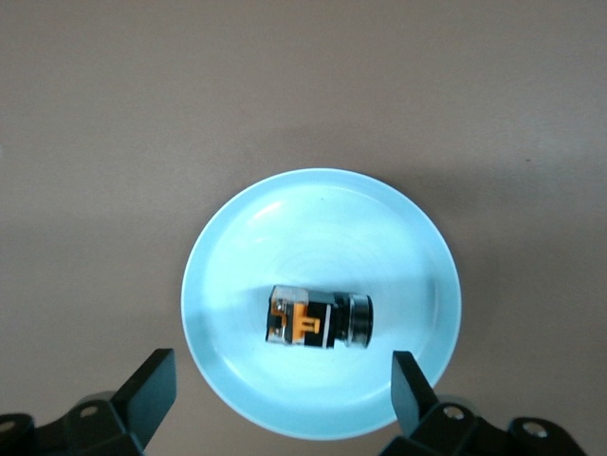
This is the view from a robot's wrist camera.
How far is pixel column 250, row 15 from where the picture was taken, in millimeters? Leave out the unit.
241
How far is the switch located at column 318, row 319 away from pixel column 136, row 167, in millimeters? Leave out the unit.
163
Find the depth of the switch located at column 318, row 319. [millimeters] Leave out the unit.
227
What's the depth to the plate located at column 314, row 223, in millimeters? Leave out the unit.
250
Depth to pixel column 136, row 167, please. [millimeters] Leave out the unit.
256
how far between the plate located at column 314, row 223 and pixel column 250, row 15
[millimeters] Leave out the unit.
144
what is distance between pixel column 393, row 93 and pixel column 254, row 340
[millimeters] Leave out the unit.
196
